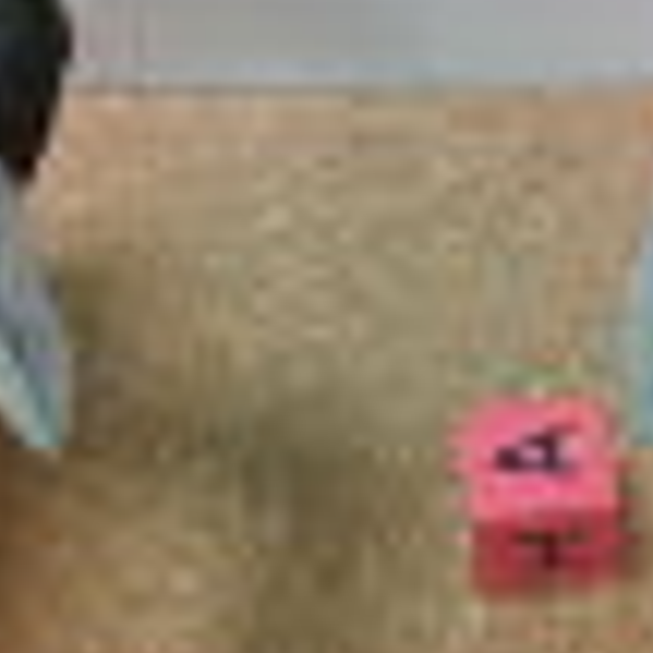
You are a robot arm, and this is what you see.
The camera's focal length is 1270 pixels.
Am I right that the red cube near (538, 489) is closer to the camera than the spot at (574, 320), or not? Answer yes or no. yes
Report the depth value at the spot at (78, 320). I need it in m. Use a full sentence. Looking through the camera, the spot at (78, 320) is about 0.413 m away.
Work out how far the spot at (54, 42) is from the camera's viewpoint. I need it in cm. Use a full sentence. The camera sees the spot at (54, 42) at a depth of 28.5 cm.
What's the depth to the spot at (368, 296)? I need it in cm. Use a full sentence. The camera is separated from the spot at (368, 296) by 40.0 cm.
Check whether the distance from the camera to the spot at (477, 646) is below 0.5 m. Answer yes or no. yes
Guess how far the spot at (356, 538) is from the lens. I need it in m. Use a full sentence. The camera sees the spot at (356, 538) at a depth of 0.342 m.
